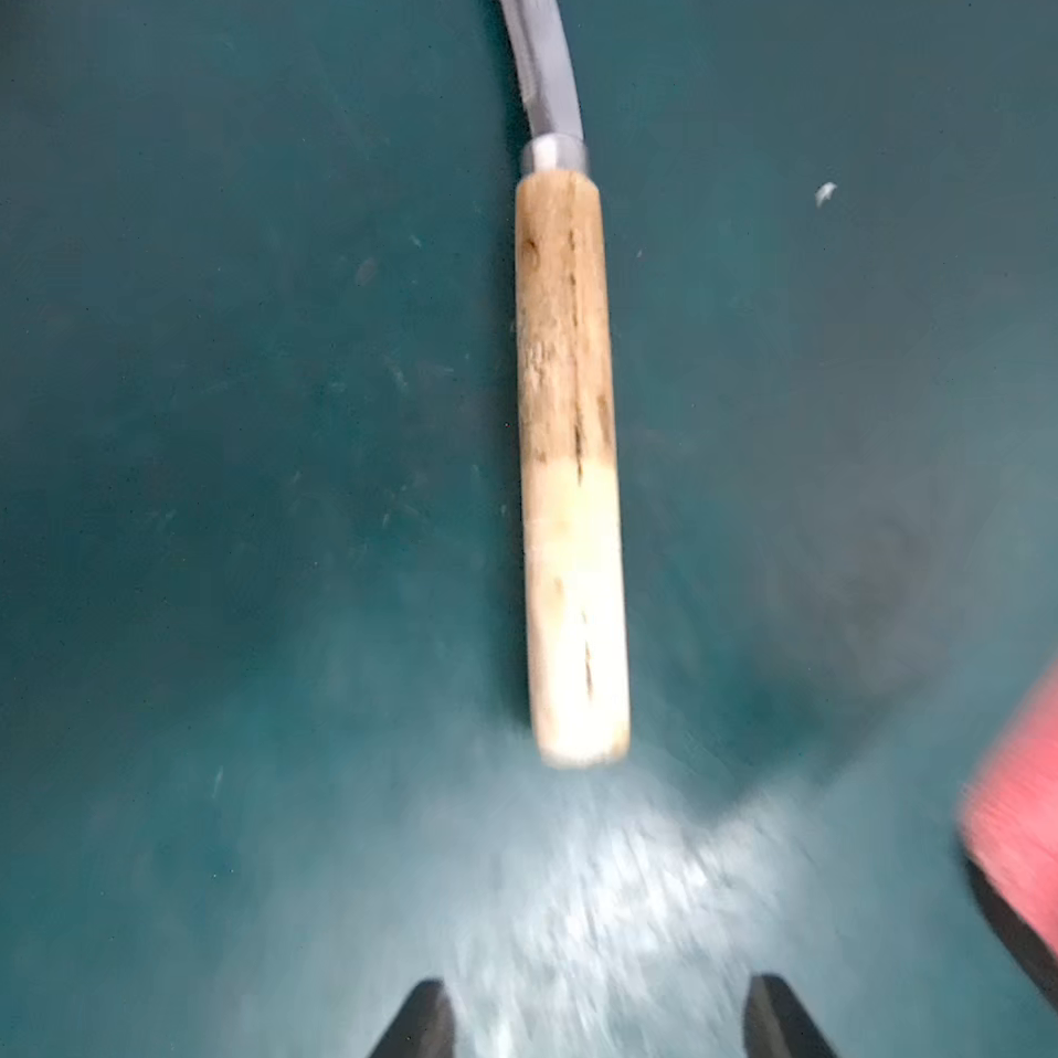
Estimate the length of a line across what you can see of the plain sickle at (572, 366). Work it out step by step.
True size: about 2.1 cm
Edge pixels: (517, 369), (612, 364)
Size in the image = sqrt((612 - 517)^2 + (369 - 364)^2) = 95 px
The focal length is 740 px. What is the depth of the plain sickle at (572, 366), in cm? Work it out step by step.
Distance from the camera = focal length * true size / size in the image = 740 * 2.1 / 95 = 16.4 cm
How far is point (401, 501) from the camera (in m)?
0.171
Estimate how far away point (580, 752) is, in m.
0.169
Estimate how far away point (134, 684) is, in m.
0.152
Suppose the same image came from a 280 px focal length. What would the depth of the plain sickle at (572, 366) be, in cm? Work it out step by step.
Distance from the camera = focal length * true size / size in the image = 280 * 2.1 / 95 = 6.2 cm
